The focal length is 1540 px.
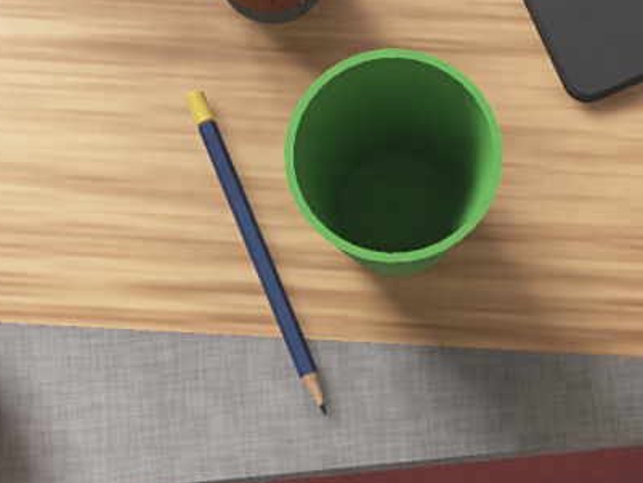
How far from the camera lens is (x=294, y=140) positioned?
51.9cm

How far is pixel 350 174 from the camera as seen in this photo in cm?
61.2

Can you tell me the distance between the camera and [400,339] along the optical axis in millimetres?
607

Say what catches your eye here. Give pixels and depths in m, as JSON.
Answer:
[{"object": "pencil", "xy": [255, 244], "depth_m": 0.609}, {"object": "cup", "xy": [393, 158], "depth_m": 0.615}]

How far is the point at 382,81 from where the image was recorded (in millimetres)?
542

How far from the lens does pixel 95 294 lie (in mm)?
617

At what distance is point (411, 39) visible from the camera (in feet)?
2.060

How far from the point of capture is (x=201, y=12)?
2.083 feet

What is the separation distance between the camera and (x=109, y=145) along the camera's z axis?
2.058 ft
